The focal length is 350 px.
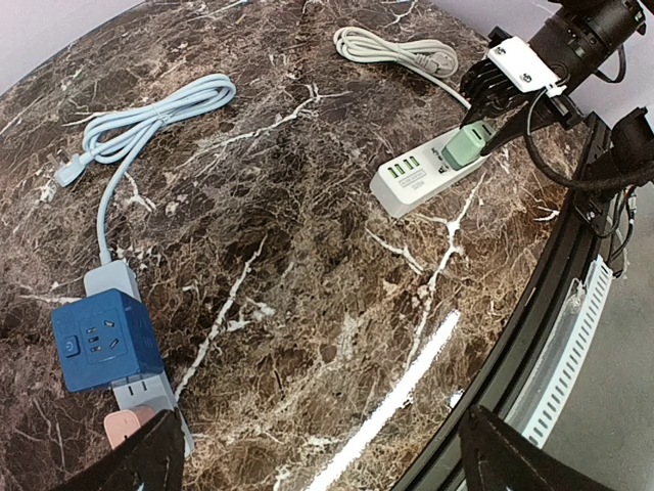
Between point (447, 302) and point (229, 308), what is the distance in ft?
0.679

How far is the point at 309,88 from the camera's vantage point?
1.317 feet

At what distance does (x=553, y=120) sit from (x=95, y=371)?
38.4cm

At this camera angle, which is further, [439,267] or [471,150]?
[439,267]

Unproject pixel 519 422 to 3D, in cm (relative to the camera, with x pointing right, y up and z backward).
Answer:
(20.8, -18.2, -29.0)

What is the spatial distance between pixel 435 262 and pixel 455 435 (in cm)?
17.3

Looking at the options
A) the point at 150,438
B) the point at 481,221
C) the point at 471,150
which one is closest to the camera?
the point at 150,438

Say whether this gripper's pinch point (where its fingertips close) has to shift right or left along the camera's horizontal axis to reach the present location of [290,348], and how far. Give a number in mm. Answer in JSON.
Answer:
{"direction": "left", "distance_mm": 26}

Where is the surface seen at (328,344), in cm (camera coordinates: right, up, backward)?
(0.9, -8.5, -29.9)

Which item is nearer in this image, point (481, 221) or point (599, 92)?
point (481, 221)

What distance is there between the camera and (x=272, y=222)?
33.2 cm

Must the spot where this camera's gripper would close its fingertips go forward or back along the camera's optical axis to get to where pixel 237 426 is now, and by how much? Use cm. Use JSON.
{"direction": "forward", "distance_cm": 17.0}

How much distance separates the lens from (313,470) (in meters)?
0.257

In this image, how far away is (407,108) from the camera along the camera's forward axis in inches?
16.29

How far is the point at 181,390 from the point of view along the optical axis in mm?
266

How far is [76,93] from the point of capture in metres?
0.356

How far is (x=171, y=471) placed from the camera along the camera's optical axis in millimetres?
80

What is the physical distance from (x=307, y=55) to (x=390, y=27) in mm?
175

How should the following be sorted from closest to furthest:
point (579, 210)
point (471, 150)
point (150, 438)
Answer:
point (150, 438), point (471, 150), point (579, 210)

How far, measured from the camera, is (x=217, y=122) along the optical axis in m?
0.365

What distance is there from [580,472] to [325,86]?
57.0 cm

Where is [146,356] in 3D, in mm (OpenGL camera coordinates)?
(-118, -75, -214)

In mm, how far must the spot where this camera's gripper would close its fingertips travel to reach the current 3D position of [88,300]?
190

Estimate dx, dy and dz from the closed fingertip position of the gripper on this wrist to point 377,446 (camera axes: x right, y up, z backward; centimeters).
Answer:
(5.0, -12.1, -17.9)

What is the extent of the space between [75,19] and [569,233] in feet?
2.625

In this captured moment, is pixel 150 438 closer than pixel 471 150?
Yes

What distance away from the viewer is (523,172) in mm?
410
